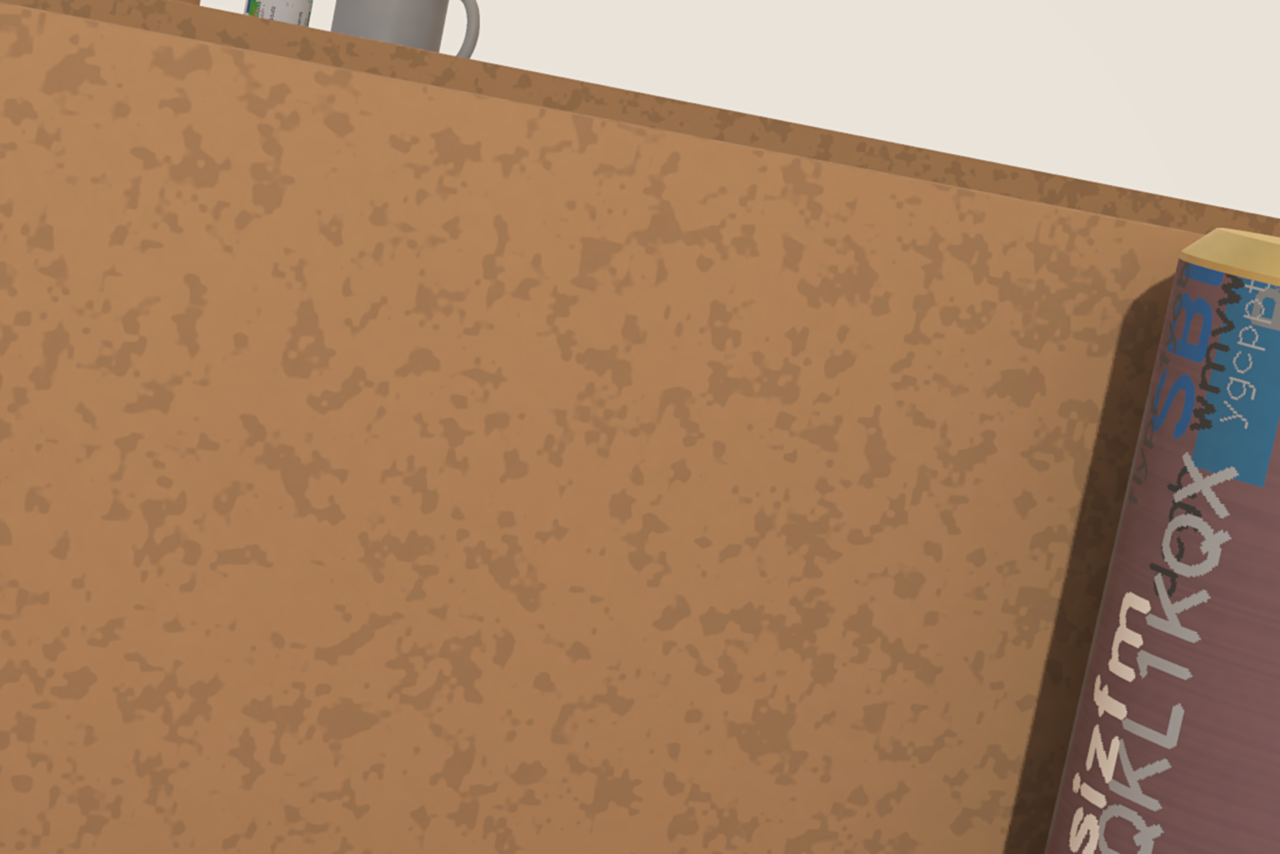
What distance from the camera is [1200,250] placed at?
38.8cm

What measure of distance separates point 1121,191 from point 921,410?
0.296 m

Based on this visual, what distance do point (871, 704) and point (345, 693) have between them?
76 mm

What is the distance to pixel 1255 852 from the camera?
14.61 inches

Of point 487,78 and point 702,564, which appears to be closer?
point 702,564

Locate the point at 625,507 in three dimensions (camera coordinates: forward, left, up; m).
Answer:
(0.400, 0.002, -0.011)

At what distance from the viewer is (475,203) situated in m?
0.386

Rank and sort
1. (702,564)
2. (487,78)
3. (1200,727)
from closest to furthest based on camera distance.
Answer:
(1200,727) < (702,564) < (487,78)

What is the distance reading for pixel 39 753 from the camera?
38.2 centimetres

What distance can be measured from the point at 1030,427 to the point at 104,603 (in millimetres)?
132

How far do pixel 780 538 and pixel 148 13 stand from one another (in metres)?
0.262

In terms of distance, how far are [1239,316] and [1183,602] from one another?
37mm

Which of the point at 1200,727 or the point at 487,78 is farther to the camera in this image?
the point at 487,78

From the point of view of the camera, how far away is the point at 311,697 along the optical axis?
0.392m

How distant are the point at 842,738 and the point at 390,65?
0.262 metres

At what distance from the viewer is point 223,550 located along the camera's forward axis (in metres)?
0.384

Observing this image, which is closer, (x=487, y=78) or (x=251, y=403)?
(x=251, y=403)

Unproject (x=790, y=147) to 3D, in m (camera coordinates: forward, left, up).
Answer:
(0.665, -0.034, 0.063)

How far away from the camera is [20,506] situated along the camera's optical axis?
375 mm

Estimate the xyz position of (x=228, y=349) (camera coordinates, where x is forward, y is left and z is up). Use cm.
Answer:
(38.0, 5.3, 1.0)

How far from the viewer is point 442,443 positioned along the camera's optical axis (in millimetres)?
391

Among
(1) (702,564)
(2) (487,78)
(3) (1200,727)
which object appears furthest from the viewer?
(2) (487,78)

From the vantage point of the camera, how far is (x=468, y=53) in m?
2.162
